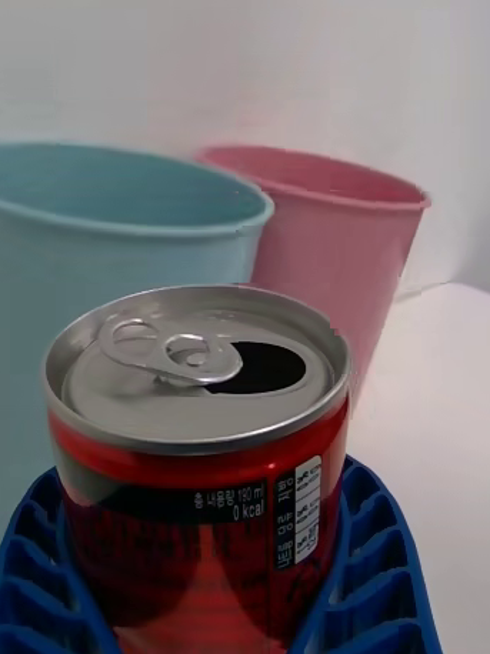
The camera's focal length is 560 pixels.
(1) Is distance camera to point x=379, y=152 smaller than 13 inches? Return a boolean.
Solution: false
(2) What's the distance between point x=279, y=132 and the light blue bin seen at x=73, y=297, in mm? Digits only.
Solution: 307
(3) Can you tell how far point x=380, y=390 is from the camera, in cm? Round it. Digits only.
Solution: 58
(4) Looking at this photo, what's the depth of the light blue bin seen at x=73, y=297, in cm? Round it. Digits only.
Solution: 23
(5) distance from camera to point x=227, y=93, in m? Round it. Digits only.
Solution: 0.41
